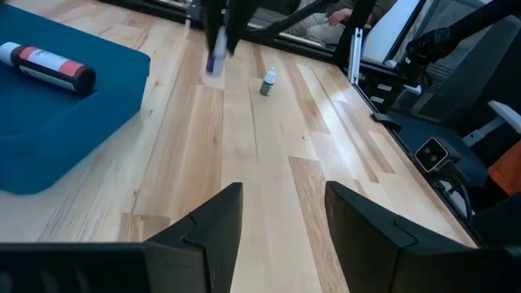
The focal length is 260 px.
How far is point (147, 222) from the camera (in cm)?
22.3
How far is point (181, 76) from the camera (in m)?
0.434
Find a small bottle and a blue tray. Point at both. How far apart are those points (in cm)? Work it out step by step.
Small bottle: pixel (269, 82), depth ≈ 46.1 cm
Blue tray: pixel (57, 122), depth ≈ 19.3 cm
Offset in the image plane ≈ 18.9 cm
Depth offset = 46.1 - 19.3 = 26.8 cm
Distance = √(offset in the image plane² + depth offset²) = √(18.9² + 26.8²) = 32.8 cm
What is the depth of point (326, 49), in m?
0.773
